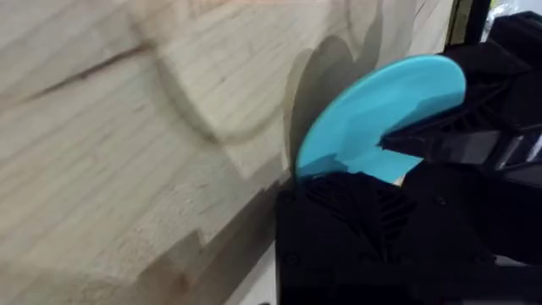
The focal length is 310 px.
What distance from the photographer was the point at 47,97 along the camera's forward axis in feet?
0.219

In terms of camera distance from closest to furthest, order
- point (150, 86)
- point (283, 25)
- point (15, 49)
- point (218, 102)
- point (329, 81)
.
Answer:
1. point (15, 49)
2. point (150, 86)
3. point (218, 102)
4. point (283, 25)
5. point (329, 81)

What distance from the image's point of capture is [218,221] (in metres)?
0.130

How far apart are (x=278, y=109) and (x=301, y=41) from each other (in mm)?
37

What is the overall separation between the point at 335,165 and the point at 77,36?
0.483ft

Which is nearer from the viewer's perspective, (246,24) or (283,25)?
(246,24)

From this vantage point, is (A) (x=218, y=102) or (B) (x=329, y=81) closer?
(A) (x=218, y=102)

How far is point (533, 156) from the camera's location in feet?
0.567

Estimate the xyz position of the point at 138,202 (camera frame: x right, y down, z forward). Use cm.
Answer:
(-3.9, 1.4, 9.3)

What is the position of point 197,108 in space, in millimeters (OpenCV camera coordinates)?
(-24, -16, 105)

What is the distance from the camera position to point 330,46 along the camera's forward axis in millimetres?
183

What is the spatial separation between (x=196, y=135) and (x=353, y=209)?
3.56 inches

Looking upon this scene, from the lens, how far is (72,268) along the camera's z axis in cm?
8.1

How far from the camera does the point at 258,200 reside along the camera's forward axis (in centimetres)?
15.4

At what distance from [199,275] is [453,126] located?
0.536 ft

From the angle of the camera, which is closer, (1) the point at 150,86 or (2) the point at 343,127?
(1) the point at 150,86

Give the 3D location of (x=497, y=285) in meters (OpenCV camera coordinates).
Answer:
(0.077, 0.043, 0.103)

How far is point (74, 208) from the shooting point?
0.077 m

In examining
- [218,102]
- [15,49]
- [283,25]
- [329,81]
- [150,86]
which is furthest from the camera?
[329,81]

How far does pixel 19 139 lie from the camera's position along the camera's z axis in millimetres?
65

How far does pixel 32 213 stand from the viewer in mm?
70

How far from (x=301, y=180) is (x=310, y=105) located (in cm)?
4.4

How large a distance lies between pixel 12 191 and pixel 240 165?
0.081m
